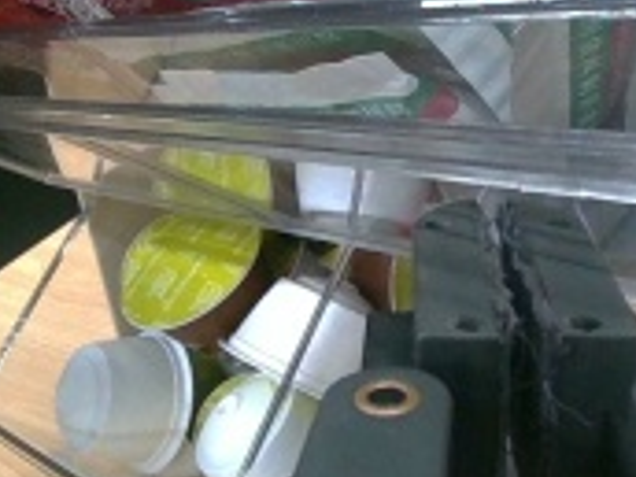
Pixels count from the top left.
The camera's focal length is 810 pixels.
Okay, the point at (615, 342) versus the point at (312, 334): which one's closer to the camera? Use a full sentence.
When the point at (615, 342) and the point at (312, 334) are compared by distance to the camera, the closer is the point at (615, 342).

Which is further off, the point at (142, 390) or the point at (31, 38)? Use a full sentence.
As for the point at (142, 390) and the point at (31, 38), the farther away is the point at (142, 390).

Quick one: depth of the point at (101, 382)? Use a full sentence.
Measured from the camera, the point at (101, 382) is 0.282 meters away.

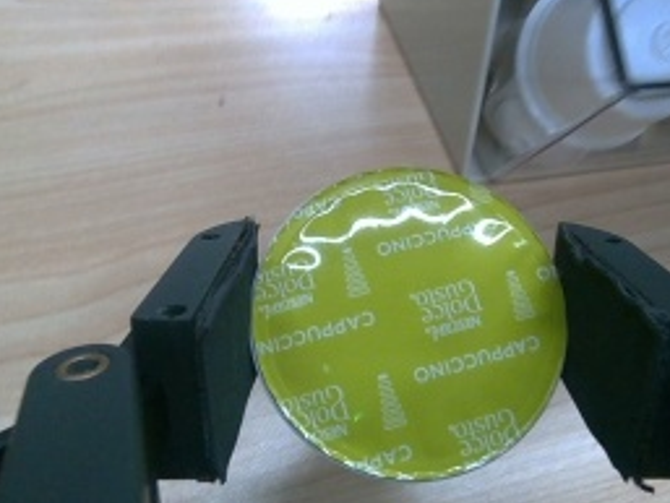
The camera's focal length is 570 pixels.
Okay, the point at (225, 259) versus the point at (74, 147): which one's closer to the camera? Use a full sentence.
When the point at (225, 259) and the point at (74, 147) are compared by distance to the camera, the closer is the point at (225, 259).

Which is further off, the point at (110, 123) or the point at (494, 248)? Use a full sentence.
As for the point at (110, 123) and the point at (494, 248), the farther away is the point at (110, 123).

Quick one: depth of the point at (384, 9)? Use a full sentence.
Measured from the camera, the point at (384, 9) is 0.275 meters away.

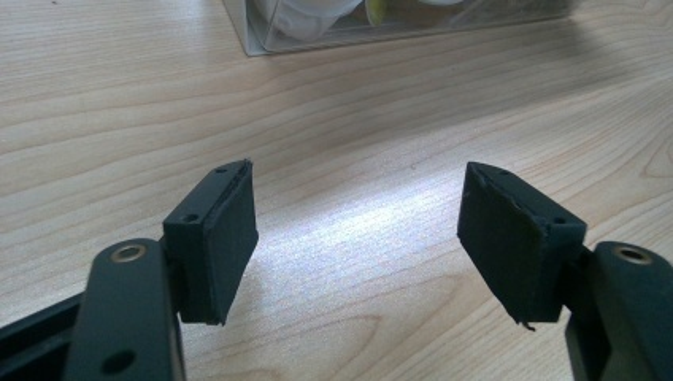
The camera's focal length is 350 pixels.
Okay, the point at (537, 226) versus the point at (83, 256): which one's closer to the camera? Use a full sentence.
When the point at (537, 226) and the point at (83, 256) are compared by distance to the camera, the closer is the point at (537, 226).

Which is further off, the point at (45, 173) or the point at (183, 80)? Use a full sentence.
As for the point at (45, 173) and the point at (183, 80), the farther away is the point at (183, 80).

Quick one: depth of the point at (611, 259)? Use a full sentence.
Measured from the camera, the point at (611, 259) is 0.064 meters away.

